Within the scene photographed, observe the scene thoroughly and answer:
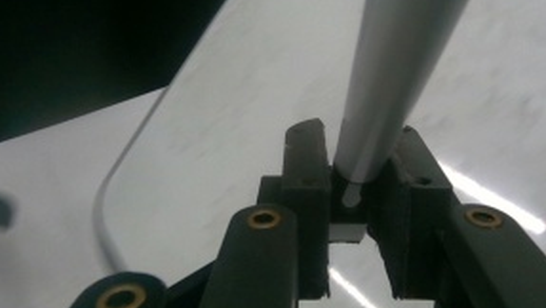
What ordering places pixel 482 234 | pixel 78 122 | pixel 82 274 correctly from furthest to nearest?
pixel 78 122, pixel 82 274, pixel 482 234

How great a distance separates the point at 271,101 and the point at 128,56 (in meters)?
0.376

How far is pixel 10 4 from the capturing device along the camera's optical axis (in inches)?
18.58

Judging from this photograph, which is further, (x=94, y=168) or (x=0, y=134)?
(x=0, y=134)

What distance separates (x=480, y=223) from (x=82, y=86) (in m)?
0.566

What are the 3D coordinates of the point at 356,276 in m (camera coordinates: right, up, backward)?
(0.038, -0.055, -0.186)

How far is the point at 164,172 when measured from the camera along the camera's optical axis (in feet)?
0.990

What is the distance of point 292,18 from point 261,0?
0.041m

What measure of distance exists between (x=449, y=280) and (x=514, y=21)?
195 mm

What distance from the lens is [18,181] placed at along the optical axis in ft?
1.388

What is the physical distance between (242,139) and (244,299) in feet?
0.693

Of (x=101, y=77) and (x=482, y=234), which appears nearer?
(x=482, y=234)

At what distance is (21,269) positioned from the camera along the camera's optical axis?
337 millimetres

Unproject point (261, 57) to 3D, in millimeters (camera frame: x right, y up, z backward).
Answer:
(-7, 66, -283)

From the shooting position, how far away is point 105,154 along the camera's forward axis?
1.463ft

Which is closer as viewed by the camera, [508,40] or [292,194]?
[292,194]

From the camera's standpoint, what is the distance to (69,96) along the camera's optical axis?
1.795 ft

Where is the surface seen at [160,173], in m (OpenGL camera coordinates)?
(-0.079, -0.014, -0.304)

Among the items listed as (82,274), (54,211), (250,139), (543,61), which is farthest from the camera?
(54,211)

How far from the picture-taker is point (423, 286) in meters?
0.078

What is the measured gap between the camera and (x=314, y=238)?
0.258 ft

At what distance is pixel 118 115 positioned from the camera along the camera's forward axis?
0.506 meters
